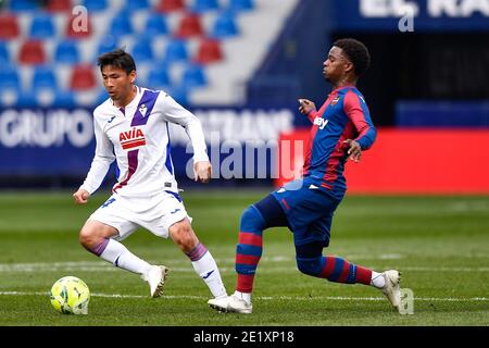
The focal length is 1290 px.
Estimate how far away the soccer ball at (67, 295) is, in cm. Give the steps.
Edges: (49, 295), (90, 295)
True span ≈ 30.2 cm
Span in pixels = 90 − 49 = 41 px
Distance from the camera = focal length × true span / span in pixels = 1290 × 30.2 / 41 = 950.2 cm
